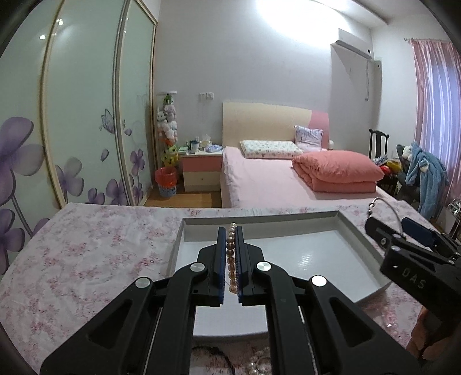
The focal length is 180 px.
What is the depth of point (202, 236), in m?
0.303
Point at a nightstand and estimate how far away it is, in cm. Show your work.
Location: (200, 167)
Edge pixels: (201, 151), (201, 191)
Span in pixels = 191 - 151 = 40 px
Real span ≈ 46.2 cm
Distance = focal length · real span / span in pixels = 180 · 46.2 / 40 = 207.9 cm
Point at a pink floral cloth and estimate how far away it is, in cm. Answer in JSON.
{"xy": [92, 250], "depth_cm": 24.2}
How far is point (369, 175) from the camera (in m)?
1.065
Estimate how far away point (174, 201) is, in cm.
186.3
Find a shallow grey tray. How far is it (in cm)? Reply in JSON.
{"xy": [314, 244], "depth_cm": 28.8}
